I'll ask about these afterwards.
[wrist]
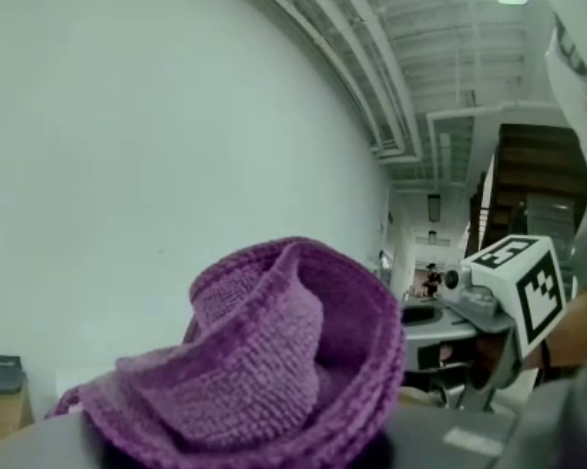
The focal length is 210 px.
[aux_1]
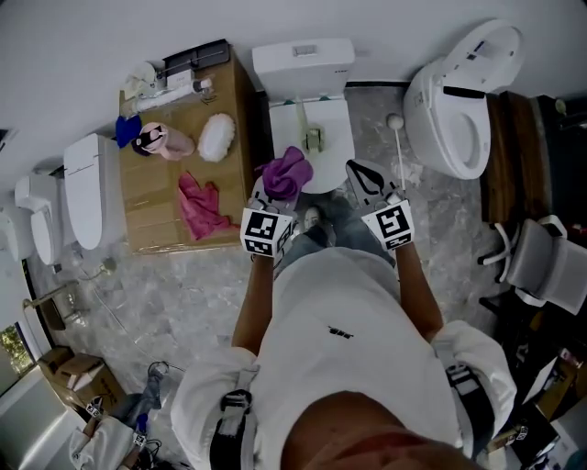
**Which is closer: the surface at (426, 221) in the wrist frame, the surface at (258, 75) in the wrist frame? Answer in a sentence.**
Comparing the surface at (426, 221) in the wrist frame and the surface at (258, 75) in the wrist frame, the smaller distance from the camera belongs to the surface at (258, 75) in the wrist frame.

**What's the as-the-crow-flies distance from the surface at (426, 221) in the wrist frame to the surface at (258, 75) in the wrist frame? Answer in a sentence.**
The distance from the surface at (426, 221) in the wrist frame to the surface at (258, 75) in the wrist frame is 4.95m.

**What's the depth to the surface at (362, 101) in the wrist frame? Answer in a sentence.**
The camera is separated from the surface at (362, 101) in the wrist frame by 1.80m.

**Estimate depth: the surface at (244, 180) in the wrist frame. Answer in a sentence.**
The estimated depth of the surface at (244, 180) in the wrist frame from the camera is 0.92m.

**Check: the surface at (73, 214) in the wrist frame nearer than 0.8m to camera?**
Yes.

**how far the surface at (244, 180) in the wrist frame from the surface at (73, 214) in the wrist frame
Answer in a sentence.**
From the surface at (244, 180) in the wrist frame to the surface at (73, 214) in the wrist frame it is 0.67m.

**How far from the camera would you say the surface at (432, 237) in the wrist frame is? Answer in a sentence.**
From where the picture was taken, the surface at (432, 237) in the wrist frame is about 5.23m away.

